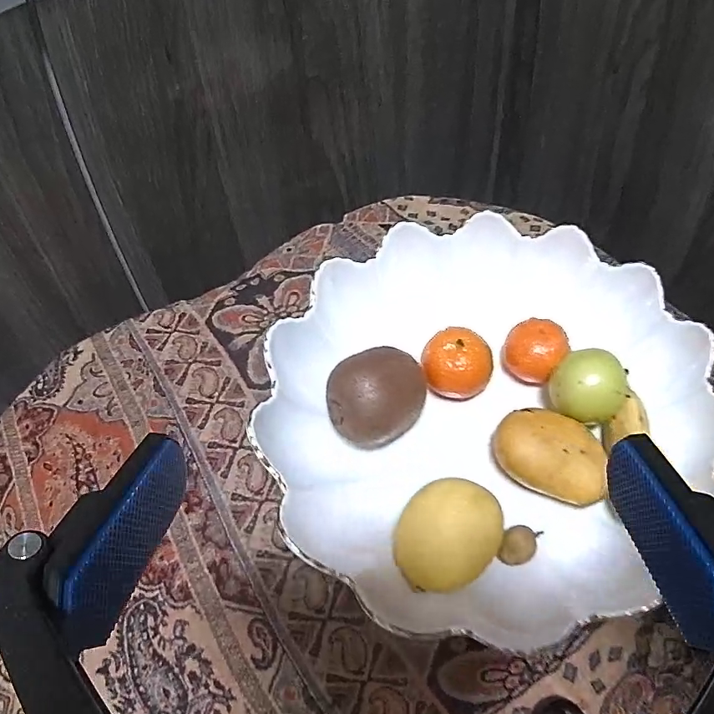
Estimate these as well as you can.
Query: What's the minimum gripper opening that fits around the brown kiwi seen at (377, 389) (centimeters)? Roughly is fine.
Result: 6
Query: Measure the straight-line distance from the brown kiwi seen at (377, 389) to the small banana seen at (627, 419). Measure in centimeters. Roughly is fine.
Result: 16
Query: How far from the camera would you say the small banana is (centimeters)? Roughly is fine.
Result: 29
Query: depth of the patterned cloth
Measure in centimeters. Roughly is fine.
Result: 21
